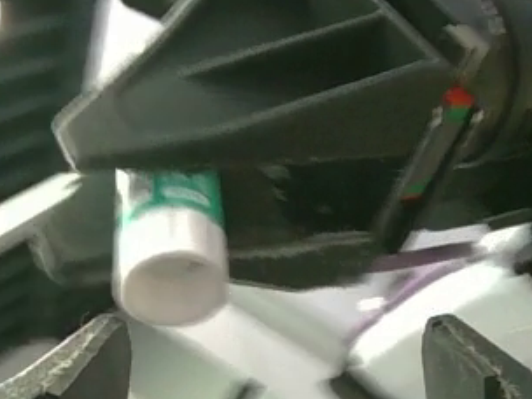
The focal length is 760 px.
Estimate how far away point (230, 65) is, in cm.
16.1
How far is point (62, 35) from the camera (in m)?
3.220
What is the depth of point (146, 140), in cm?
13.8
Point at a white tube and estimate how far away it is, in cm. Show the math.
Position in the image: (170, 282)
Edges: (171, 174), (171, 326)
Apparent span = 326 - 174 = 152 px
Actual span ~ 2.8 cm
Depth = focal length * actual span / apparent span = 760 * 2.8 / 152 = 14.0 cm
